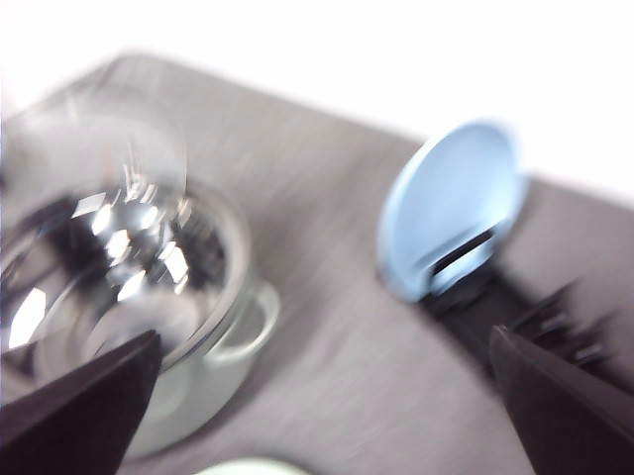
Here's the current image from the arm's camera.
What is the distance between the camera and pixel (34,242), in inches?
17.0 in
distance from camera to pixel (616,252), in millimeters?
578 mm
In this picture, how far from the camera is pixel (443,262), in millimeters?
478 mm
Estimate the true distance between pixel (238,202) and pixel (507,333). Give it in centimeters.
57.3 cm
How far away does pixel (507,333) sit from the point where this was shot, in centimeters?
10.7 cm
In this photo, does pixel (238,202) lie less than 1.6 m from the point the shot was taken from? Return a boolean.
True
